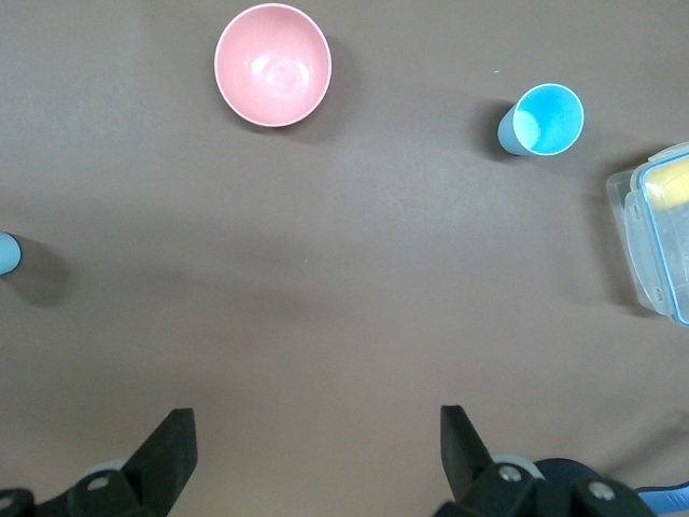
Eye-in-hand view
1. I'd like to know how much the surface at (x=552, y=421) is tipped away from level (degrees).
0 degrees.
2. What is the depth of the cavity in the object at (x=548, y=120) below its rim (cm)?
6.6 cm.
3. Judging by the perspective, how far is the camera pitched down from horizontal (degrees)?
82 degrees.
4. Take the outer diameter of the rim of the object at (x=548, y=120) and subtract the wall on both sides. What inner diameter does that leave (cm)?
6.7 cm.
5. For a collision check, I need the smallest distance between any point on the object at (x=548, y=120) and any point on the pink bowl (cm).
20.5 cm.
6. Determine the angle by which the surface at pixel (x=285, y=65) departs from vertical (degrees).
79 degrees.
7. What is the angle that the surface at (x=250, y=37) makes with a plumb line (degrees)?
39 degrees.
